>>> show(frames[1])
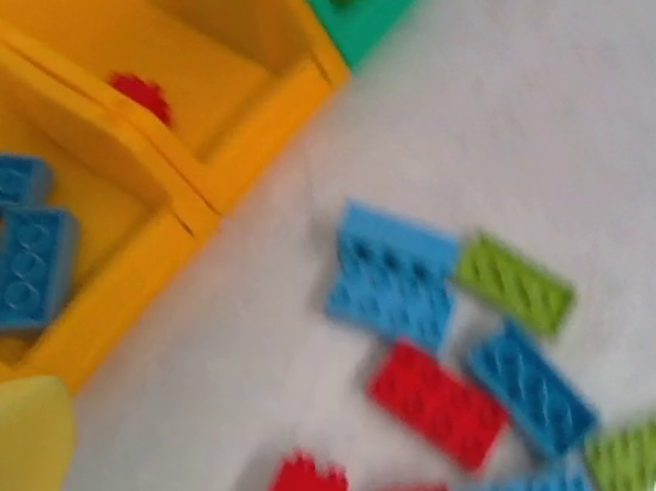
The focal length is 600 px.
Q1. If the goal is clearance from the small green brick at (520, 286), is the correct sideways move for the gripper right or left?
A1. left

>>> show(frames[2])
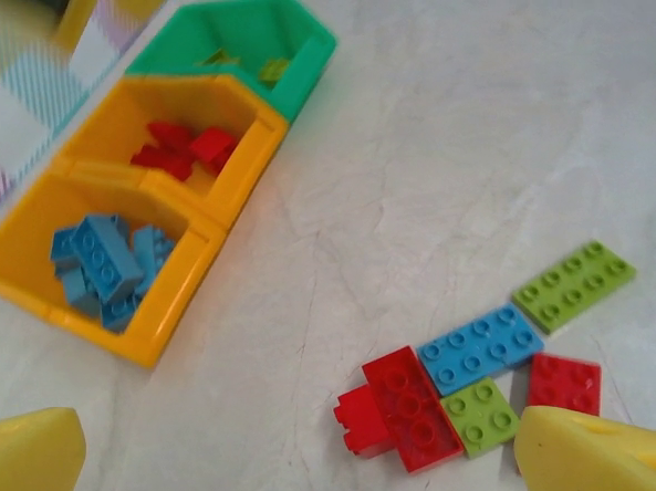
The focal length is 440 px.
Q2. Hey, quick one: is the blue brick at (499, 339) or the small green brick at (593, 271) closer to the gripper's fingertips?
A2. blue brick

